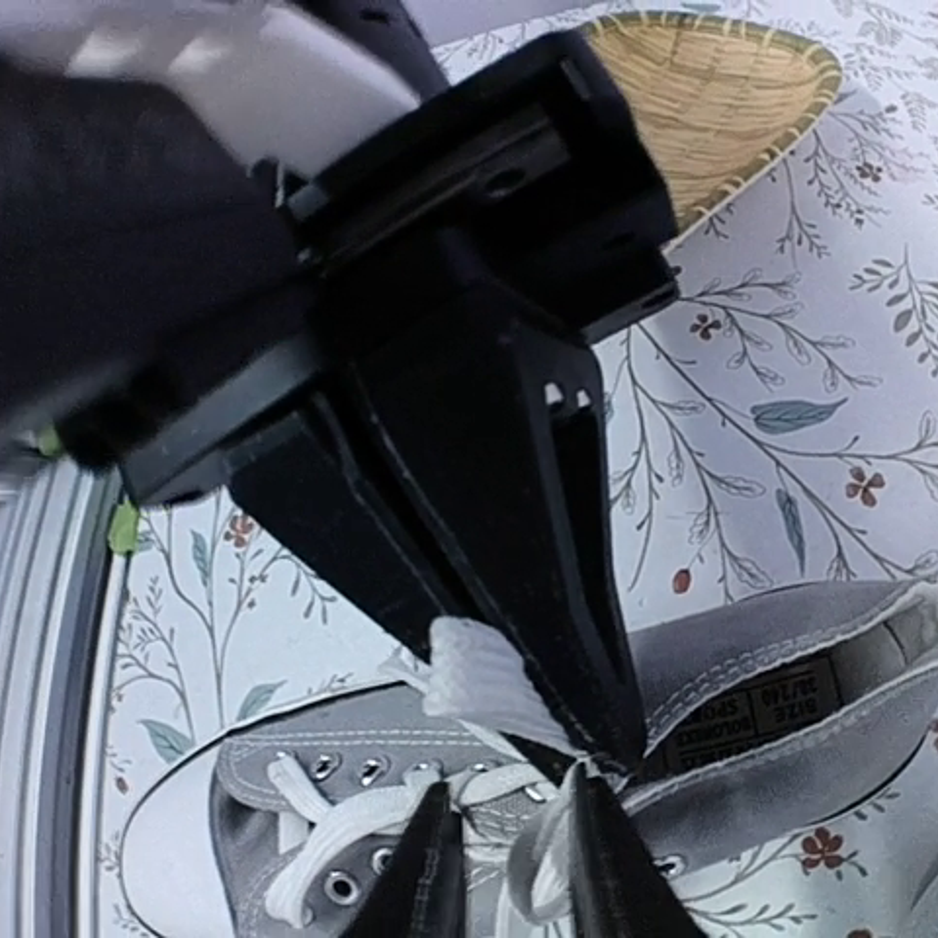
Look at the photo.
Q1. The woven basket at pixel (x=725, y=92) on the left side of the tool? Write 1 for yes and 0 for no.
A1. 0

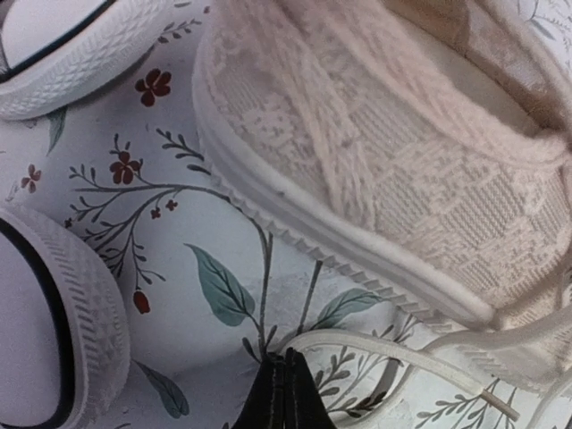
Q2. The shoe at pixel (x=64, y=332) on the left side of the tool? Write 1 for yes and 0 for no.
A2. 1

